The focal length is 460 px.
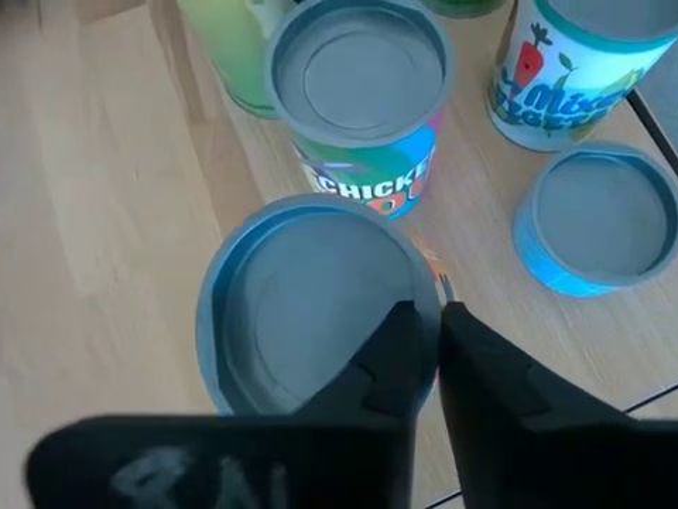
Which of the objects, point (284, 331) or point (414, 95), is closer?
point (284, 331)

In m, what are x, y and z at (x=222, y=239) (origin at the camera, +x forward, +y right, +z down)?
(0.279, -0.069, -0.009)

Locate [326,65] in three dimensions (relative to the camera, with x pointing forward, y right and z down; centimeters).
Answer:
(15.4, -0.4, -6.3)

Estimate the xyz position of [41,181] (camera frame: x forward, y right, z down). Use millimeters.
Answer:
(302, -187, -46)

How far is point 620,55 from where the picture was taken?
6.04 inches

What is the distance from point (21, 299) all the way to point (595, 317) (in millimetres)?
316

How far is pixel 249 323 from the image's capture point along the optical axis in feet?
0.393

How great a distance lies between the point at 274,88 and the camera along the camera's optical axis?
15.1 centimetres

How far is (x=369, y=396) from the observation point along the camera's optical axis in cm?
6.4

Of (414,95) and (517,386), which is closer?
(517,386)

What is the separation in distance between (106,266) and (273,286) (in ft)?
0.671

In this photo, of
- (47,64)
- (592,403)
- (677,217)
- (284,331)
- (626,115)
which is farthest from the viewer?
(47,64)

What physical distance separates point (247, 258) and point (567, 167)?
5.75 inches

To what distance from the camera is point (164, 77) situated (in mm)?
311

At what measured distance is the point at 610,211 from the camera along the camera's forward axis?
0.598ft

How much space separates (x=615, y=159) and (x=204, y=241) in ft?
0.730

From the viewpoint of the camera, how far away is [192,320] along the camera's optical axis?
27.0cm

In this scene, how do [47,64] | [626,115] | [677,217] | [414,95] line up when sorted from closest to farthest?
[414,95], [677,217], [626,115], [47,64]

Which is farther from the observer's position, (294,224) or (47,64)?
(47,64)

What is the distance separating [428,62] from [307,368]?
0.108 metres

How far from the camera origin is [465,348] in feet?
0.263

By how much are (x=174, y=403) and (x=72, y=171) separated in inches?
6.34

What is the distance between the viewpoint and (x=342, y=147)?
14.8 centimetres
